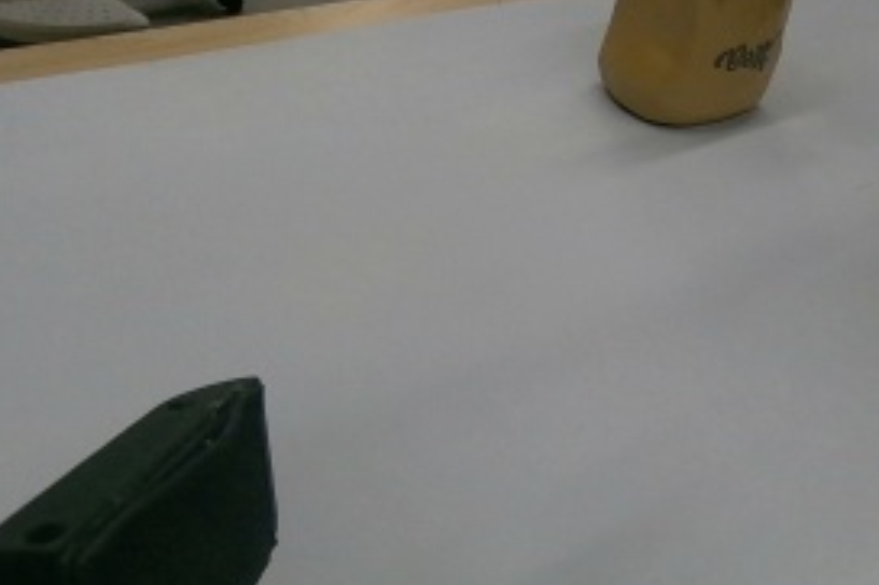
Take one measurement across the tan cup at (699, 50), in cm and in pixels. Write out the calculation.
Real span ≈ 8.2 cm
Opposite edges: (602, 50), (780, 50)
Span in pixels = 780 - 602 = 178 px
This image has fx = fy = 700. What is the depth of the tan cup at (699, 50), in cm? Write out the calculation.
Distance from the camera = focal length × real span / span in pixels = 700 × 8.2 / 178 = 32.2 cm
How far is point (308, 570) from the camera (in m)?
0.162
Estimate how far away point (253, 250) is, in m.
0.243
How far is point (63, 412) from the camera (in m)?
0.188
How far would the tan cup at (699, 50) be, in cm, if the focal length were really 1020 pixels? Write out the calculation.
Distance from the camera = focal length × real span / span in pixels = 1020 × 8.2 / 178 = 47.0 cm
